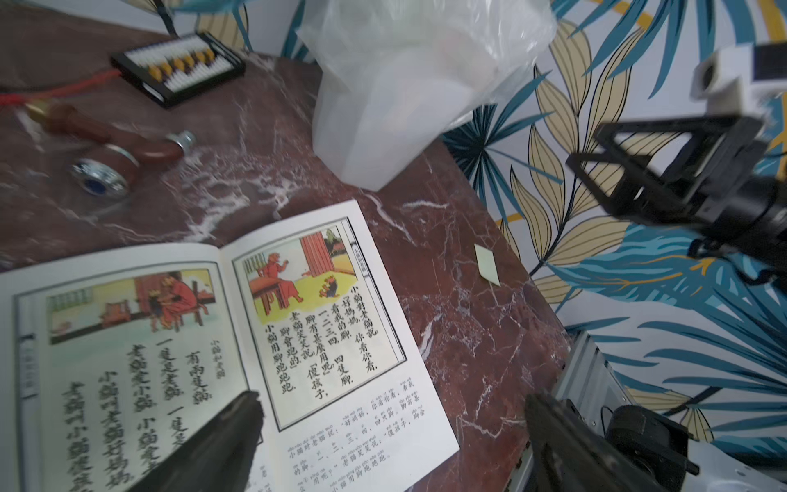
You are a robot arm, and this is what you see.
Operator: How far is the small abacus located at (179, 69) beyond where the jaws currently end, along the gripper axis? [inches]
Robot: 13.4 inches.
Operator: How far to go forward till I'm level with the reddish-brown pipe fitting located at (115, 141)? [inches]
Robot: About 8.5 inches, forward only.
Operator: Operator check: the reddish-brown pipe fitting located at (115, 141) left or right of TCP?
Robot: Going by the photo, left.
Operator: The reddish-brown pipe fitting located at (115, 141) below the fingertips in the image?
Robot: No.
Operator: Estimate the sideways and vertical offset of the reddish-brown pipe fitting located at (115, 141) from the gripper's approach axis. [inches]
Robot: Move 10.5 inches to the left and 2.0 inches up.
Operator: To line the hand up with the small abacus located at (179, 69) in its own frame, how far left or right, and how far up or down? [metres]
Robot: The in-plane displacement from the gripper axis to the small abacus located at (179, 69) amounts to 0.268 metres to the left and 0.117 metres up.
